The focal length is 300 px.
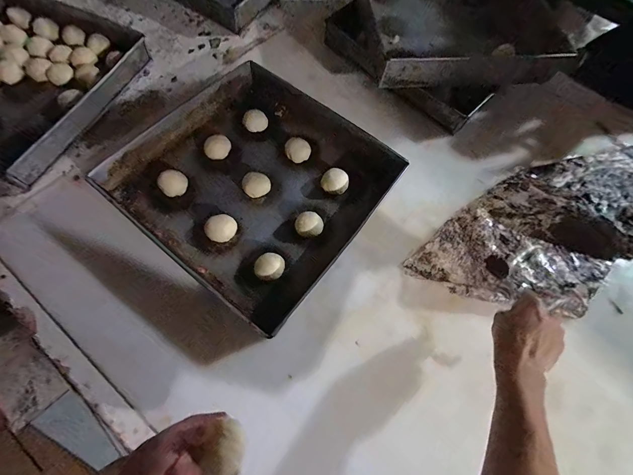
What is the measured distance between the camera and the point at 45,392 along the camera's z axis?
118.0 cm

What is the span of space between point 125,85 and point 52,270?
0.41 m

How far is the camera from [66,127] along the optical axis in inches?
22.30

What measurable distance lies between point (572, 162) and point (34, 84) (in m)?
1.18

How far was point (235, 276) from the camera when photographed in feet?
1.71

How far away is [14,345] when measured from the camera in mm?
1288

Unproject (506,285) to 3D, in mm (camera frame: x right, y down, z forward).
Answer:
(339, 85, 533)

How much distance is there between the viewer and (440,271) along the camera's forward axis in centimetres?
54.7

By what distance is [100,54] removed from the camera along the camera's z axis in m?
0.65

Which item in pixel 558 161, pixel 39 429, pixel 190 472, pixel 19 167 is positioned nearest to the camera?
pixel 190 472

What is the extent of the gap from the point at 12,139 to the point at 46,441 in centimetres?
121.0

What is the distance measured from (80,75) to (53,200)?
272 mm

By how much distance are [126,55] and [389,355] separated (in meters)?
0.77

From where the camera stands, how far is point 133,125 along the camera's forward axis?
65.1 cm

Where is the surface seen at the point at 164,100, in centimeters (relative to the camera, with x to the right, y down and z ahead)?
(-33.5, -30.2, 66.1)

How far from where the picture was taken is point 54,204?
1.842 ft

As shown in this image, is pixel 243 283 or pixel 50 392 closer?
pixel 243 283

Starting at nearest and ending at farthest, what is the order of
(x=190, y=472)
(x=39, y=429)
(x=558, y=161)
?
(x=190, y=472)
(x=558, y=161)
(x=39, y=429)

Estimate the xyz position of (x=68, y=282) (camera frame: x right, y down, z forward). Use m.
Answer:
(-0.474, 0.085, 0.573)

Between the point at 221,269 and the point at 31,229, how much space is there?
36.7cm

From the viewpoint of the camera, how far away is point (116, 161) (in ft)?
1.71

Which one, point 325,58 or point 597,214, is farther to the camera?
point 325,58
